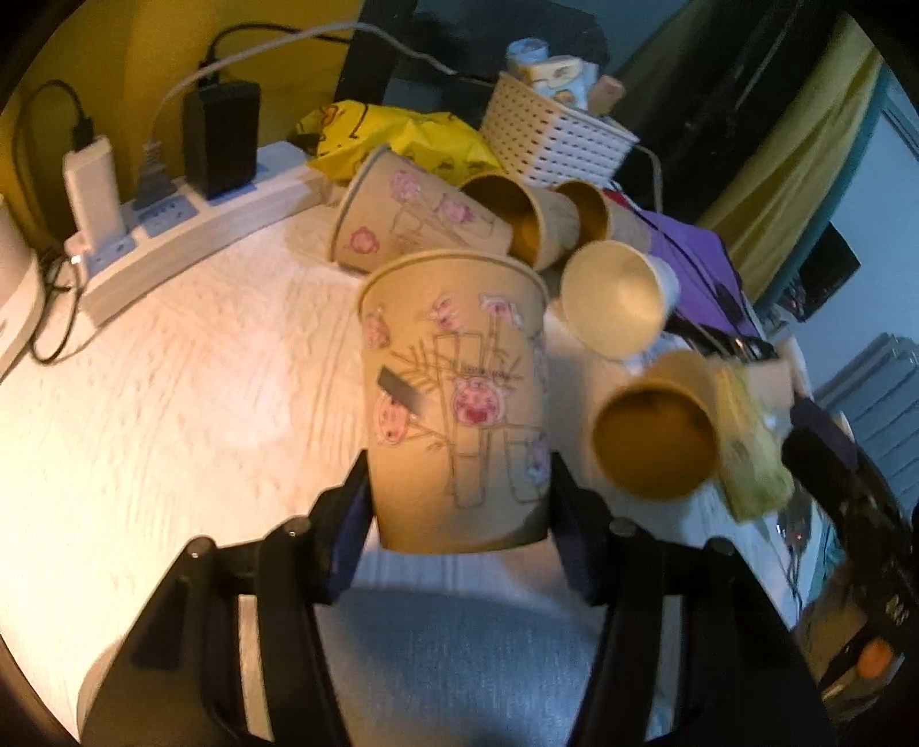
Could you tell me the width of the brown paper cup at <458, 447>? 2.1 inches
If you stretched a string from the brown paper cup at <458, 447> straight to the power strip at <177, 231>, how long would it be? 7.4 inches
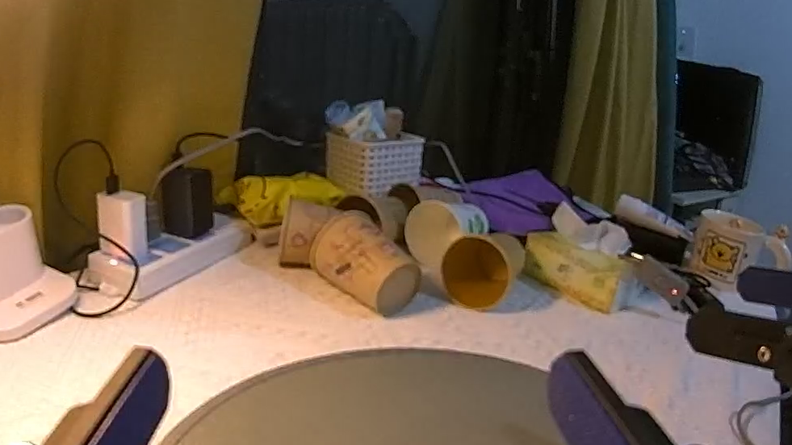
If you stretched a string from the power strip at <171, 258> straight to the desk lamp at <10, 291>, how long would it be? 6.2 inches
